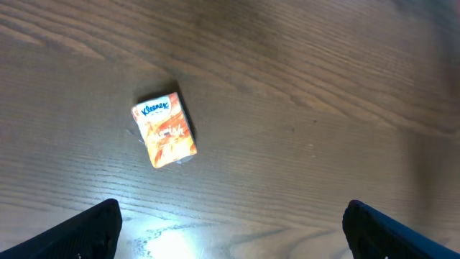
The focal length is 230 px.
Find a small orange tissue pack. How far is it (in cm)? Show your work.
Location: (159, 114)
Opposite edges: (153, 99), (175, 160)
Size in the image = √((175 − 153)² + (160 − 99)²) = 65 px
True size ≈ 7.2 cm
Depth = focal length × true size / size in the image = 230 × 7.2 / 65 = 25.5 cm
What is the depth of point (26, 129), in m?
0.251
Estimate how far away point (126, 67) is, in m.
0.273
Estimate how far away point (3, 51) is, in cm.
24.1
